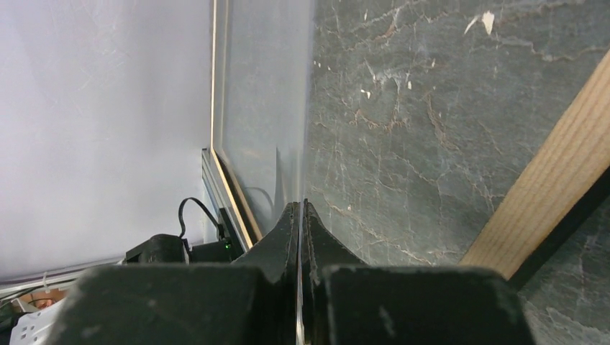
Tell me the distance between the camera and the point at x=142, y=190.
The point at x=142, y=190 sits about 0.705 meters away.
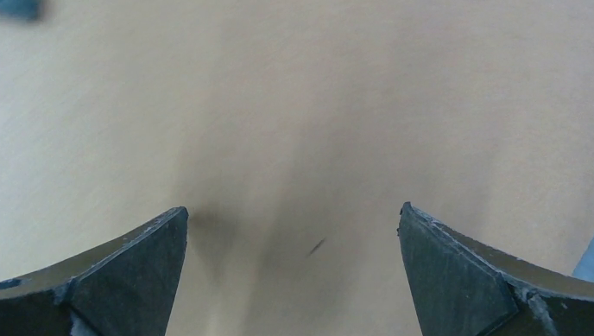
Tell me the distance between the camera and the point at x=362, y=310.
The point at x=362, y=310 sits about 0.176 meters away.
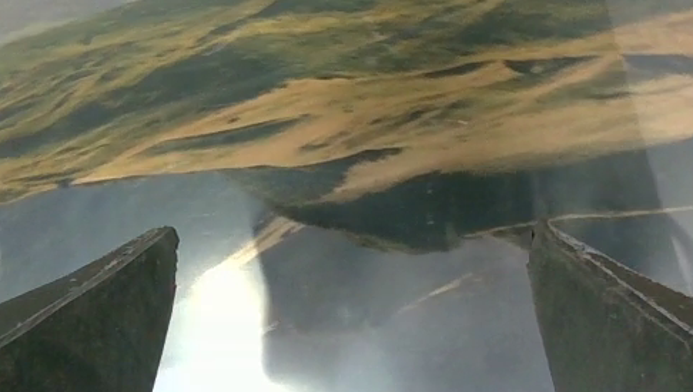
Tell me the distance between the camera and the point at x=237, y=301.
The point at x=237, y=301 sits about 0.184 meters away.
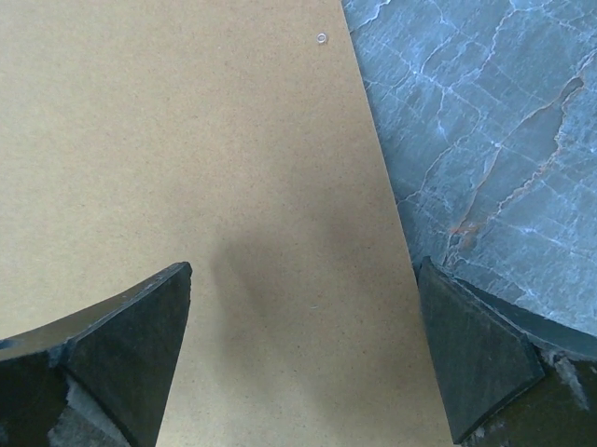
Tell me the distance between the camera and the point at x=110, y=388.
The point at x=110, y=388 sits about 0.089 meters away.
